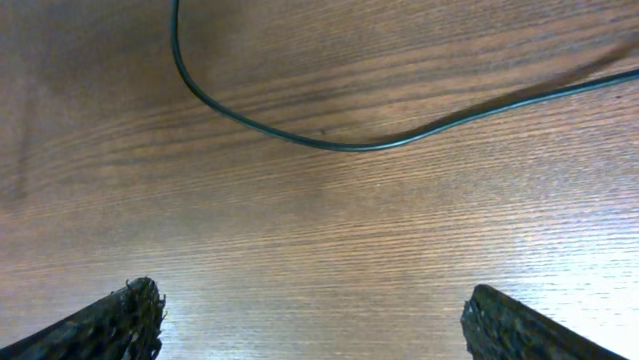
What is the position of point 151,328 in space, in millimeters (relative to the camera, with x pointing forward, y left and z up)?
(90, 46, -42)

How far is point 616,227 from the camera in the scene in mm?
158

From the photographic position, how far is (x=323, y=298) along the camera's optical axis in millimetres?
201

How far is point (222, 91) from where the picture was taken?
0.218m

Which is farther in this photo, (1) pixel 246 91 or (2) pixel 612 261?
(1) pixel 246 91

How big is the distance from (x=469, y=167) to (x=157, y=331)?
16.2cm

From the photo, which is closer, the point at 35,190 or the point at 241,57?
the point at 241,57

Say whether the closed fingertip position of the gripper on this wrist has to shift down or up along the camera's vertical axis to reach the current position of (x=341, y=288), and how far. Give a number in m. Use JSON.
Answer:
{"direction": "down", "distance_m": 0.032}

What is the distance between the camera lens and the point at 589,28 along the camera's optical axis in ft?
0.521

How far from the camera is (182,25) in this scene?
226mm

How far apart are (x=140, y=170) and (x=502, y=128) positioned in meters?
0.240

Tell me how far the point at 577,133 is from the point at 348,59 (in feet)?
0.413

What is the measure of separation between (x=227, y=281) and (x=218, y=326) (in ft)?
0.109

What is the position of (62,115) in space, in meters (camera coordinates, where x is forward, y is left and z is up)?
(0.261, 0.206, 0.051)

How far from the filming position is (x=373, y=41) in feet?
0.619

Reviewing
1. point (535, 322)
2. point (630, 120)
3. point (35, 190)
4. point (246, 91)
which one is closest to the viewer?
point (535, 322)

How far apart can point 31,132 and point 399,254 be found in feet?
1.024

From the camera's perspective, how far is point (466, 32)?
0.572 feet

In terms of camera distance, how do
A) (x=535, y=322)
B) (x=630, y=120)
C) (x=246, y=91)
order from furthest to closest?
(x=246, y=91)
(x=630, y=120)
(x=535, y=322)

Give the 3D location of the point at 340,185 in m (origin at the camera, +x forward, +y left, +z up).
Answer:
(0.196, -0.015, -0.004)

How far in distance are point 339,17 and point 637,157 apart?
16.9 cm

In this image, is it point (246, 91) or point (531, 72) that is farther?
point (246, 91)

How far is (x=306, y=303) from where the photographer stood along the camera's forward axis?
204mm

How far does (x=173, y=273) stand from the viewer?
233 mm

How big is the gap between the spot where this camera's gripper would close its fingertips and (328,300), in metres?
0.113

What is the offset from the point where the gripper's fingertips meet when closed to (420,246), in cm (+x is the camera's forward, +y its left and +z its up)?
(8.9, -5.9, -0.4)

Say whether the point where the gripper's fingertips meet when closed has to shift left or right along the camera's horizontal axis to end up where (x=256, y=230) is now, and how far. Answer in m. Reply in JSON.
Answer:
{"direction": "left", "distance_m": 0.039}
